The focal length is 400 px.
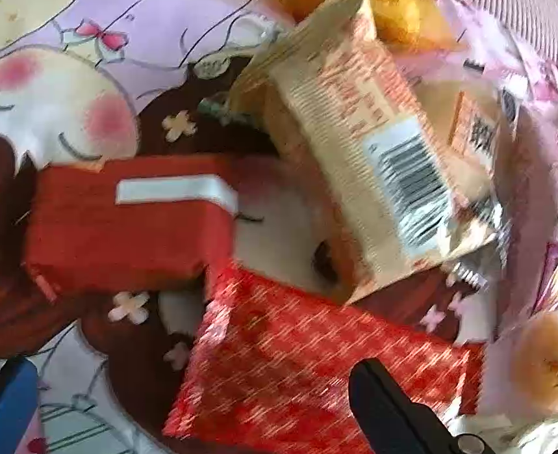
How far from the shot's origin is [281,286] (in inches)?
5.21

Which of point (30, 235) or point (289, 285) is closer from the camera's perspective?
point (30, 235)

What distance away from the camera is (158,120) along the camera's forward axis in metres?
0.155

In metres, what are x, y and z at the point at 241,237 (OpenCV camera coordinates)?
(-0.014, 0.004, 0.148)

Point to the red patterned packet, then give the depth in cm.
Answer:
(297, 377), 12.3 cm

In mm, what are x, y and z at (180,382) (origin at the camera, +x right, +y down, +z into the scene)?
(-31, 52, 122)

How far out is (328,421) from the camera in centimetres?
12.0

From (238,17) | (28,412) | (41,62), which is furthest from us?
(238,17)

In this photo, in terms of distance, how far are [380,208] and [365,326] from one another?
44 mm

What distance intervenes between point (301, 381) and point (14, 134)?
0.471ft

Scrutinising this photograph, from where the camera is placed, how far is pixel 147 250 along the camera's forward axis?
0.372 feet

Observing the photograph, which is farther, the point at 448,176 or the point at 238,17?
the point at 238,17

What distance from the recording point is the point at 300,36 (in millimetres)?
121

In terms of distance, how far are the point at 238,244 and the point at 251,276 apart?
0.063ft

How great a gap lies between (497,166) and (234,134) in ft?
0.373

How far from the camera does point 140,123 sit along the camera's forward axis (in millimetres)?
152

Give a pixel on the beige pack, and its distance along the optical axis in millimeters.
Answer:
(382,149), 114 millimeters

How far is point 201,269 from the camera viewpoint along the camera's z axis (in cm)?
11.7

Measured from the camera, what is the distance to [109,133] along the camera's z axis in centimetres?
14.6
